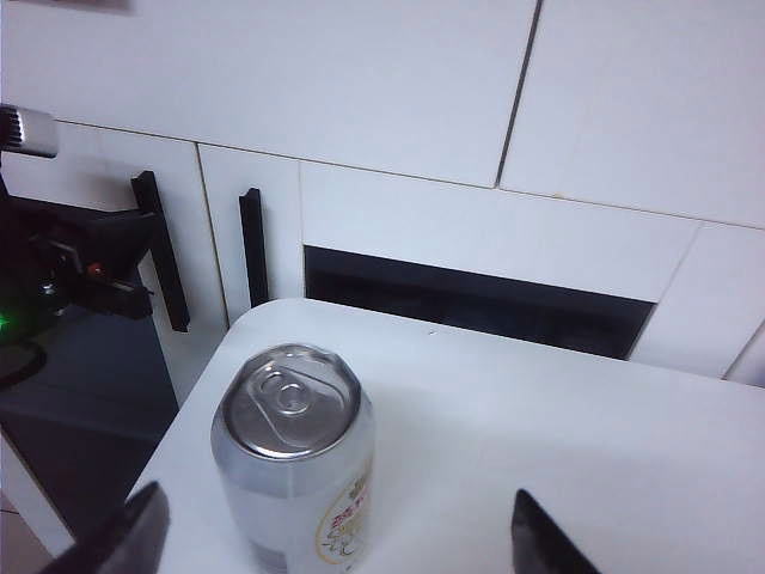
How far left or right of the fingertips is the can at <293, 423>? left: 1.1 in
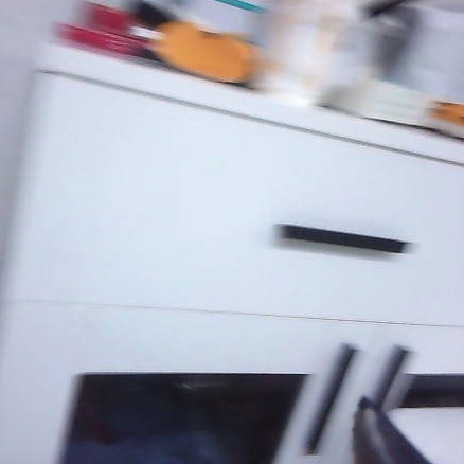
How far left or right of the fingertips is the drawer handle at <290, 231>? right: 3.2 in
